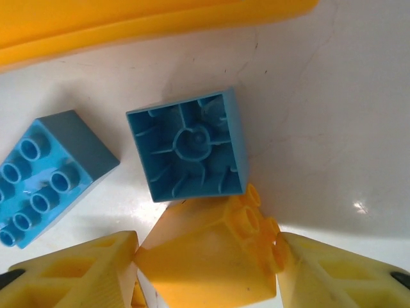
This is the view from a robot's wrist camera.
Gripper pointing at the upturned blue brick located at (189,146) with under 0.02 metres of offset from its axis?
No
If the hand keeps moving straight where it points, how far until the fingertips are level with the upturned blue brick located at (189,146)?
I'd say 11 millimetres.
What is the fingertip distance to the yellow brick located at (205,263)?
The fingertips are 15 millimetres from the yellow brick located at (205,263).
